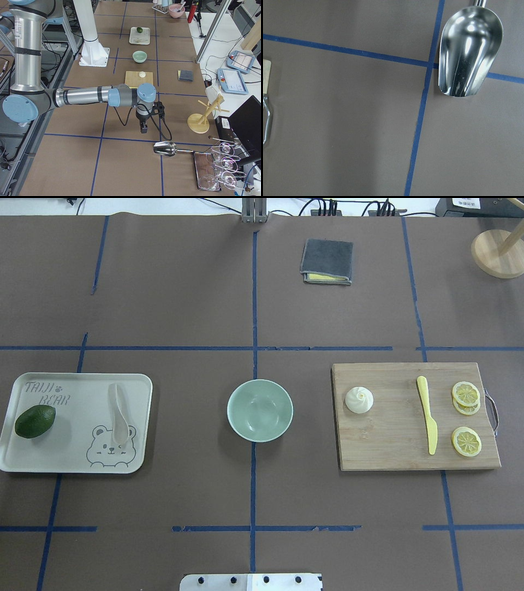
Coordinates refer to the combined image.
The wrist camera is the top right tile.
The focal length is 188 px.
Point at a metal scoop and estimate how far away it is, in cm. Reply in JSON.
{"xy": [469, 49], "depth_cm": 31.1}
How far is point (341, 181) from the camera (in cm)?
35.3
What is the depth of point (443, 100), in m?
0.348
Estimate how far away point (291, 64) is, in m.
0.348
